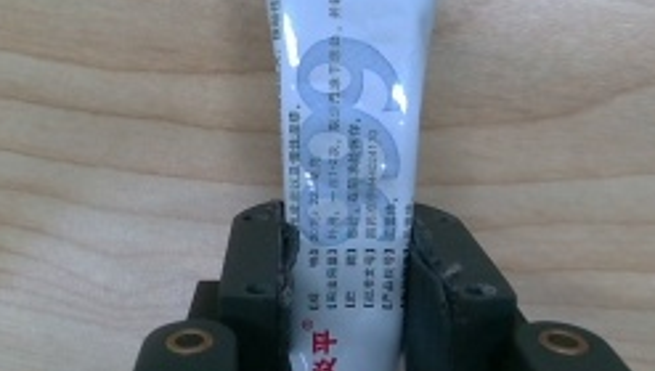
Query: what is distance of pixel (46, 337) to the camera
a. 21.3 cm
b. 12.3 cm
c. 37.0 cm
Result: b. 12.3 cm
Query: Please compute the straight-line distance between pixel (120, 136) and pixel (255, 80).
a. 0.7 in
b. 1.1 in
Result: b. 1.1 in
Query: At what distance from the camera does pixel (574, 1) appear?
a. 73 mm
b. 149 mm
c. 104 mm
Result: c. 104 mm
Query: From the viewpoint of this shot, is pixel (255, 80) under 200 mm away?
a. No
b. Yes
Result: b. Yes
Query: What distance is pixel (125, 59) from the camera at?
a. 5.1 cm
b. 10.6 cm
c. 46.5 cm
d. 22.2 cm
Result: b. 10.6 cm
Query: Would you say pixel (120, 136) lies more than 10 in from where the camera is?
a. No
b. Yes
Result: a. No
